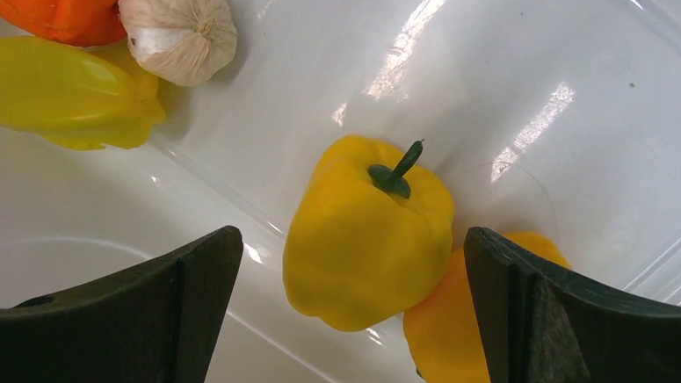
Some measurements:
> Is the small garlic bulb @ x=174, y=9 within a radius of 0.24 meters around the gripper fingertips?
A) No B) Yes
B)
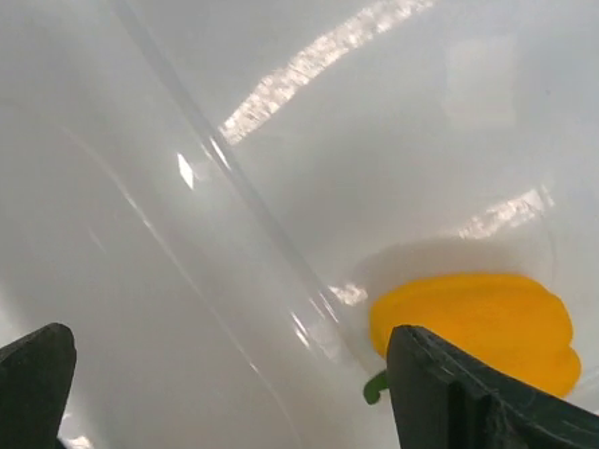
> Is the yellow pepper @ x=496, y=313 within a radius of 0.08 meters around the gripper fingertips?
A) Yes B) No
B)
